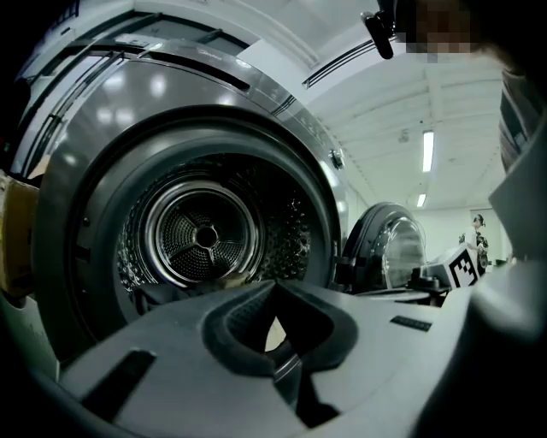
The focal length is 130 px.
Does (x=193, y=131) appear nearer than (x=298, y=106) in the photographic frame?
Yes

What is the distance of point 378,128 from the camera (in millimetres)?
1601

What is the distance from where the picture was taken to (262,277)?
597mm

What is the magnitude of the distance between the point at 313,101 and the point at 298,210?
69.33 inches

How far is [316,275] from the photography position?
0.31m

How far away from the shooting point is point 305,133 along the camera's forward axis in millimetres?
226

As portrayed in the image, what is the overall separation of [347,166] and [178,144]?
3.30 m

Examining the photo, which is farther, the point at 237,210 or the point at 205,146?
the point at 237,210

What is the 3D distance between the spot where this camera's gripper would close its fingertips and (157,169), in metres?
0.16

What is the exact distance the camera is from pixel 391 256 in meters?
0.26

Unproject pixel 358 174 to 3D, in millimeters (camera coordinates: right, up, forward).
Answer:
(2214, 1120, 2961)

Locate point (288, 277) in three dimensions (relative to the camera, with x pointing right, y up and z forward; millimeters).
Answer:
(56, -248, 489)

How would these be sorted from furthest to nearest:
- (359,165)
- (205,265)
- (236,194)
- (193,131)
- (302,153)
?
(359,165) > (236,194) > (205,265) > (302,153) > (193,131)

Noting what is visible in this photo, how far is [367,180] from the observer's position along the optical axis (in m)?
3.26

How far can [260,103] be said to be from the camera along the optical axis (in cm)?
16.0

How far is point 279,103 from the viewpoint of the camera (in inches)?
7.35

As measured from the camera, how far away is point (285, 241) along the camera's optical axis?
563 mm

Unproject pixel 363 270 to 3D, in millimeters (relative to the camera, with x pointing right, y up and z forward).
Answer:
(216, -132, 263)

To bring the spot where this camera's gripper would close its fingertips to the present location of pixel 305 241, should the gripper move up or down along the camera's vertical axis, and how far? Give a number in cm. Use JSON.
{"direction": "down", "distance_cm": 4.1}

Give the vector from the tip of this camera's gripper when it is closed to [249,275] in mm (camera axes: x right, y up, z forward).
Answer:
(-133, -250, 504)

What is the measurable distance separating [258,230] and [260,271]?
21.3 cm

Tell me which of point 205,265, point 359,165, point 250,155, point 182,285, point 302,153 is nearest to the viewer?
point 250,155

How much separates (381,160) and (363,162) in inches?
16.65

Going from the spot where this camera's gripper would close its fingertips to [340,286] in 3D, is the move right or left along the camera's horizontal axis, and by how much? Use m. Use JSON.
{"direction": "right", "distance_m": 0.154}

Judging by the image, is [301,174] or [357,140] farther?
[357,140]

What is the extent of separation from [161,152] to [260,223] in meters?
0.59

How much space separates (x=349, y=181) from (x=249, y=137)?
139.73 inches
